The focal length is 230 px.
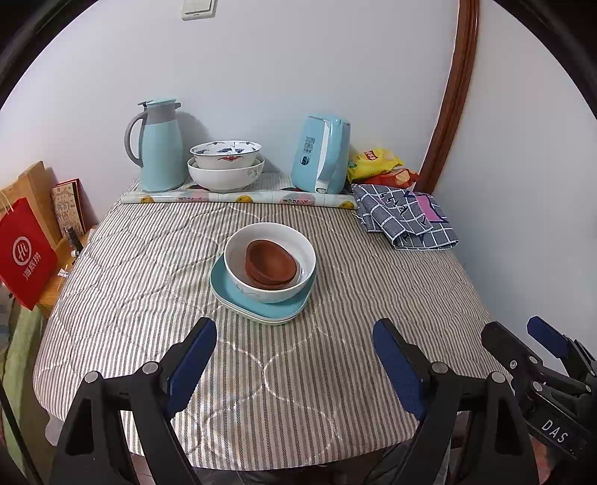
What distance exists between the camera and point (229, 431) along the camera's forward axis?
0.650 feet

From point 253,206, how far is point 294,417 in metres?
0.431

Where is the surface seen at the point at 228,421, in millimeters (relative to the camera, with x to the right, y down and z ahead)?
(-75, 187, 207)

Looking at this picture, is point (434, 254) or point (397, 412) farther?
point (434, 254)

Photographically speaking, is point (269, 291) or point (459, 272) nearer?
point (269, 291)

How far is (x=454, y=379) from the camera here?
2.45 inches

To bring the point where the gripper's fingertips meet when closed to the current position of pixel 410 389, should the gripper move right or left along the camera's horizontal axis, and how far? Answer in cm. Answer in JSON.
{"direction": "right", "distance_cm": 4.4}

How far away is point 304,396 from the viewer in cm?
24.5

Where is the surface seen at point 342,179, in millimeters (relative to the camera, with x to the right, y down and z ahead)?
(127, -210, 568)

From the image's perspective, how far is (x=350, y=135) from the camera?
2.027ft

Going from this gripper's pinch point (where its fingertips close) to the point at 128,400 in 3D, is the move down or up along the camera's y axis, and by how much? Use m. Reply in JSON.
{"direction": "down", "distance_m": 0.017}

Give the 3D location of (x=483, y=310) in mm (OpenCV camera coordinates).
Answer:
(428, 117, 379)

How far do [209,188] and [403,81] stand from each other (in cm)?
66.0

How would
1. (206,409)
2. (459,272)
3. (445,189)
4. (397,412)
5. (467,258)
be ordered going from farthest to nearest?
(445,189) > (467,258) > (459,272) > (397,412) > (206,409)

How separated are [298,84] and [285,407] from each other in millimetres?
704

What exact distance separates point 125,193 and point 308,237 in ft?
1.705

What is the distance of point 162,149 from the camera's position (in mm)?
440

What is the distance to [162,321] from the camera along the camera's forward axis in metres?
0.279

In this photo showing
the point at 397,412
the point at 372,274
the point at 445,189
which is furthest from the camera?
the point at 445,189

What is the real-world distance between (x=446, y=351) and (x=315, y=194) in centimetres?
43.5

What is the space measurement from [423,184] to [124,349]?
0.965 meters

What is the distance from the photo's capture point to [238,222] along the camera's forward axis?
460 mm

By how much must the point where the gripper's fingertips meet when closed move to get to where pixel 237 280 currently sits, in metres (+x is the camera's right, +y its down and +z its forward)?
(-0.067, -0.009, 0.135)

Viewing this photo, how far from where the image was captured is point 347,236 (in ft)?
1.580

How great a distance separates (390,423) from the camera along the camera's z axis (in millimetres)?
223

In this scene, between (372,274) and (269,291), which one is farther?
(372,274)

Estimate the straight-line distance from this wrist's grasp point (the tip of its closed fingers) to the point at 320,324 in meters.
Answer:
0.202
